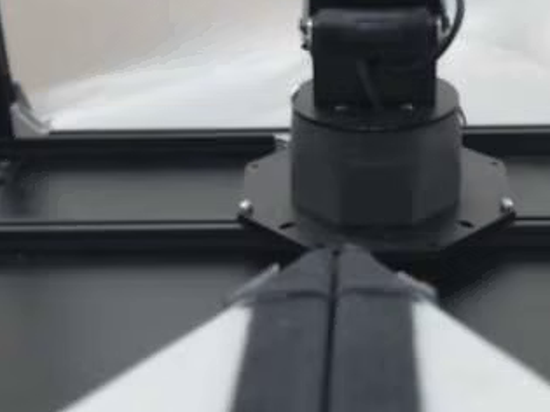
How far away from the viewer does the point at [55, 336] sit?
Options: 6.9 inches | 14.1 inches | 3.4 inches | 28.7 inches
28.7 inches
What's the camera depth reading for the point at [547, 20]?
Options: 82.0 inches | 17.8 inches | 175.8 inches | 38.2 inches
38.2 inches
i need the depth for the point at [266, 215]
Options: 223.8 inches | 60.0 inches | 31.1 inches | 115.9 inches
31.1 inches
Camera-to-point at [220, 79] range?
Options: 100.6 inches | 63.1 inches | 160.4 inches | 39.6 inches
39.6 inches
